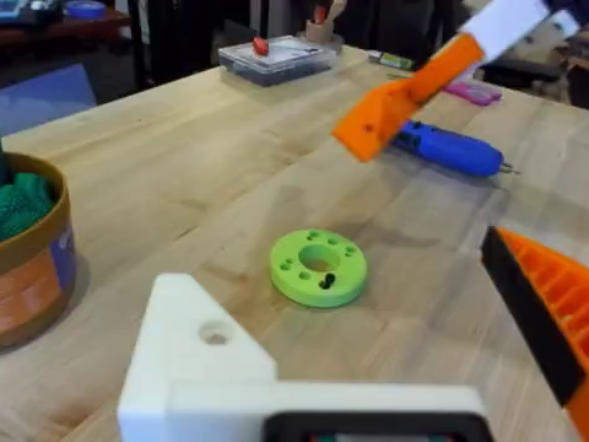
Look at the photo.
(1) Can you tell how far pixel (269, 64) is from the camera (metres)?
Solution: 0.784 metres
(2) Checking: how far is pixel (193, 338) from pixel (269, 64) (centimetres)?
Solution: 74.6 centimetres
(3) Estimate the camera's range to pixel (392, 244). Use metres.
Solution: 0.467 metres
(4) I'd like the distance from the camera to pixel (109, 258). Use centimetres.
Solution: 40.6 centimetres
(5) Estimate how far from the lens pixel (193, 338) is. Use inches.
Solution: 4.0 inches
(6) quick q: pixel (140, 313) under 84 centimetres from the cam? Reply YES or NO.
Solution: YES
